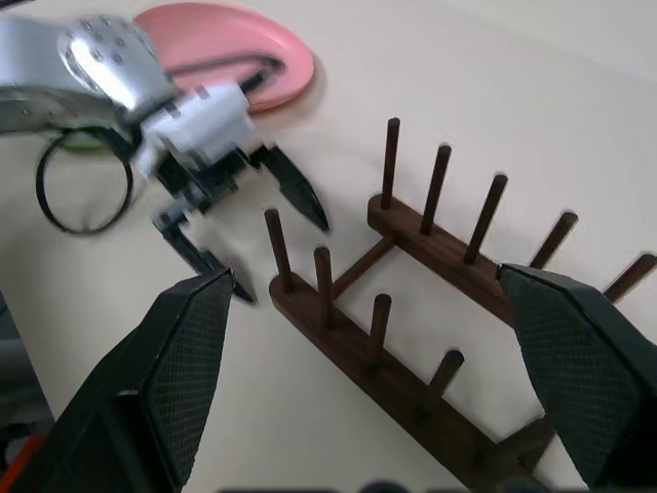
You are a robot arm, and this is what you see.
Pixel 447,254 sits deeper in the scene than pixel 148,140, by 0.042 m.
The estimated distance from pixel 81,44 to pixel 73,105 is 0.035 m.
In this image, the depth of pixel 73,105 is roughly 0.240 m.
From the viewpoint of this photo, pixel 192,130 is 0.206 m away.
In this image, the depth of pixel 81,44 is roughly 0.228 m.
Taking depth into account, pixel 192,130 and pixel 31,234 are 0.203 m apart.
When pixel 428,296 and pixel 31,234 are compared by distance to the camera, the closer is pixel 428,296.
